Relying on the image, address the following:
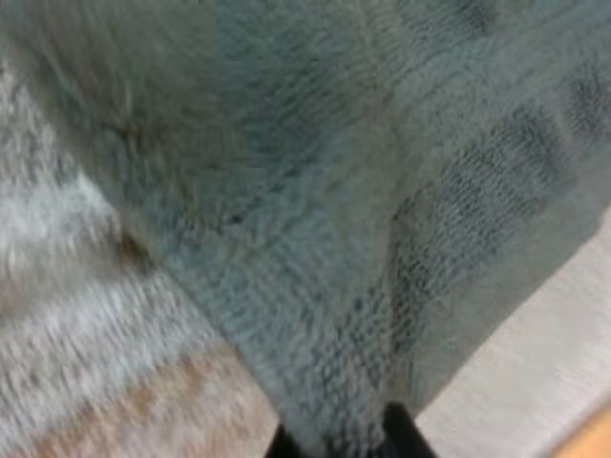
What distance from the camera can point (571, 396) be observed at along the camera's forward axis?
0.23 m

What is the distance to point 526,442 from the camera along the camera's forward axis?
0.22 m

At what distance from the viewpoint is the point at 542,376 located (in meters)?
0.22

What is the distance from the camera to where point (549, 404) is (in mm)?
220

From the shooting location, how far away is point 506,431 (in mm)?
212

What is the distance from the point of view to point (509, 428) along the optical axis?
0.697 ft

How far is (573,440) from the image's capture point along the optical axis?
0.743ft

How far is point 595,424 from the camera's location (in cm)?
23.1
